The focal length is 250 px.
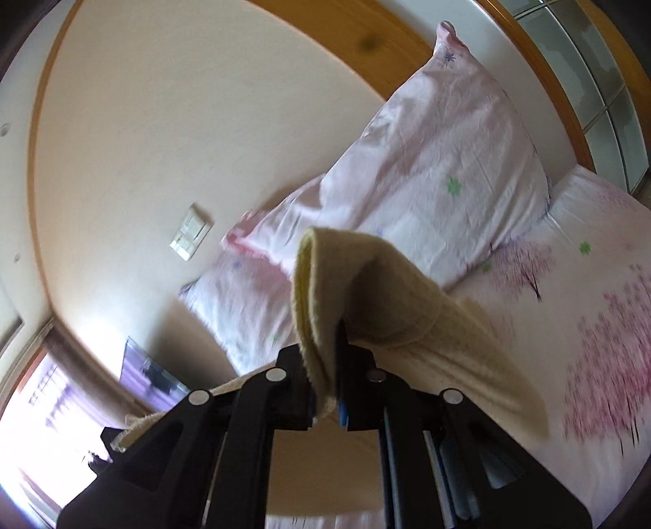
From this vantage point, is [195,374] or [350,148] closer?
[350,148]

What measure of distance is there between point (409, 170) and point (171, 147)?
1.916 ft

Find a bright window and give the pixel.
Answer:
[45, 411]

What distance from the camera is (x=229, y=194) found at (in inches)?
22.10

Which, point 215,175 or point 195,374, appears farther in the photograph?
point 195,374

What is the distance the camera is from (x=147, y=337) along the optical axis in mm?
1064

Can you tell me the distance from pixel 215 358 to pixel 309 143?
3.076ft

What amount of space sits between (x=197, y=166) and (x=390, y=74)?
48.9 cm

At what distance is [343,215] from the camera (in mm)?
343

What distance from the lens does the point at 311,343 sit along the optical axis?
100mm

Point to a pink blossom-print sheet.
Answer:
[590,326]

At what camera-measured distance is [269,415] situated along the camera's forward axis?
0.068m

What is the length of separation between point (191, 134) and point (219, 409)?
2.068 feet

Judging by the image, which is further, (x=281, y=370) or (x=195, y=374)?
(x=195, y=374)

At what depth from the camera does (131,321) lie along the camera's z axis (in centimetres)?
102.1

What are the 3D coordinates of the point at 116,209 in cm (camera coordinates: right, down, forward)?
(-74.4, -20.3, 65.1)

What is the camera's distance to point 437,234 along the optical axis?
32.9 centimetres

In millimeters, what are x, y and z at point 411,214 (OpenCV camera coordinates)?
(119, -71, 322)

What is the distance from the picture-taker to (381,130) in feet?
0.950
